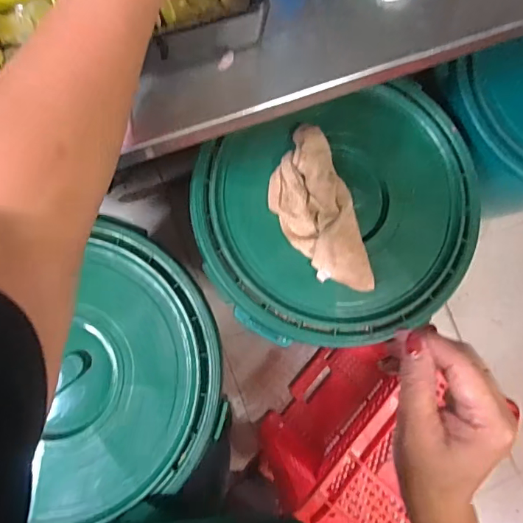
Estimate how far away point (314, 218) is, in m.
0.658
